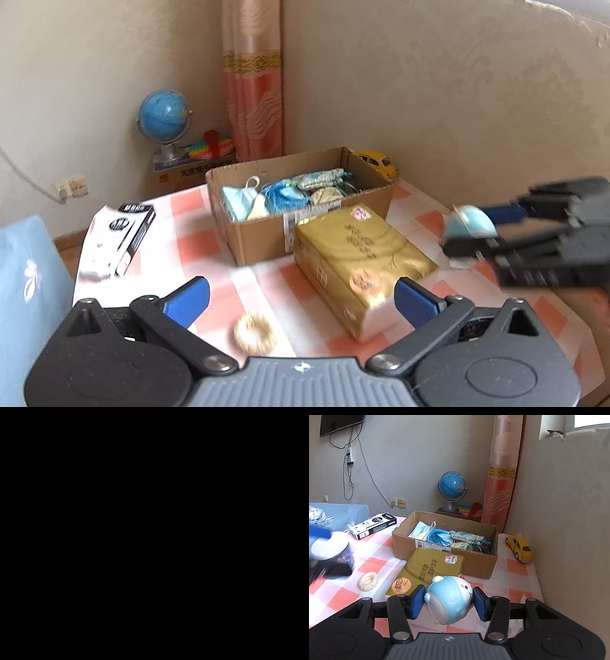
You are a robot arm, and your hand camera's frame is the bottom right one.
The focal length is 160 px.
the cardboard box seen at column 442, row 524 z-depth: 438 mm.
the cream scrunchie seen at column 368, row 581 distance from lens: 271 mm.
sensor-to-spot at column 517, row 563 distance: 397 mm.
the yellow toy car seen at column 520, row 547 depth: 409 mm.
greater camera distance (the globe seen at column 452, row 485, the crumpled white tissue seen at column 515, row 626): The globe.
